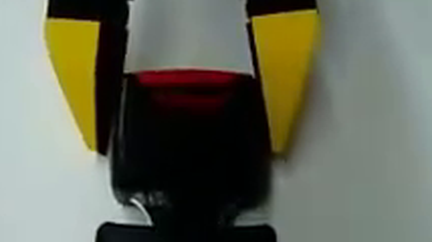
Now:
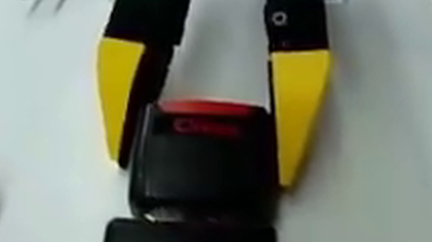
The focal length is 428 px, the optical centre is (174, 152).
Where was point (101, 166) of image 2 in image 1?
[76, 155]
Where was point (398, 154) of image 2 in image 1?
[385, 118]
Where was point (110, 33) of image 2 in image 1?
[55, 12]
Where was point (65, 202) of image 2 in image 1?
[39, 210]
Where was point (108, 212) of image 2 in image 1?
[86, 217]
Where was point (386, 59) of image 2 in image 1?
[363, 9]
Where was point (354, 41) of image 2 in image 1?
out of view
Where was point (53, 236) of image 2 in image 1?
out of view
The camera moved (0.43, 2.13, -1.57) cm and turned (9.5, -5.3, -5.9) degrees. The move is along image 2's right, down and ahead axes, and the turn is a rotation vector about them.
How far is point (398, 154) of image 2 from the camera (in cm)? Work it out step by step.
In image 1: (385, 118)
Lens distortion: too large to triangulate
Estimated depth: about 16.9 cm
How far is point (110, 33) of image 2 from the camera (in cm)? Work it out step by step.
In image 1: (55, 12)
Lens distortion: too large to triangulate
Estimated depth: about 16.6 cm
